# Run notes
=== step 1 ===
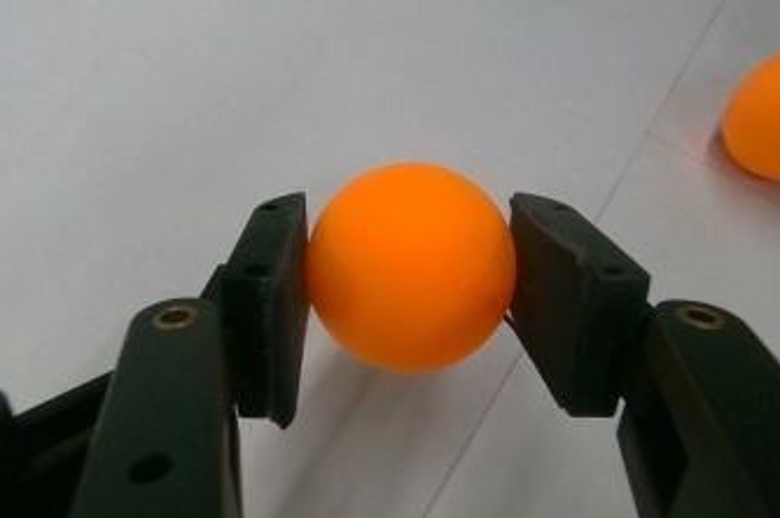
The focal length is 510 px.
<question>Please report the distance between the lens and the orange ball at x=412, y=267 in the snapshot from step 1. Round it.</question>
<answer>0.08 metres.</answer>
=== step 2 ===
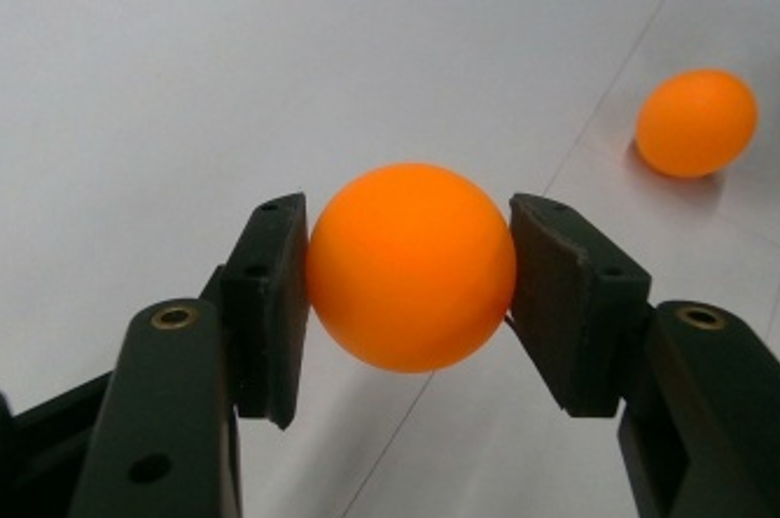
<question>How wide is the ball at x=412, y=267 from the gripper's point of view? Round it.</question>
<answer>0.04 metres.</answer>
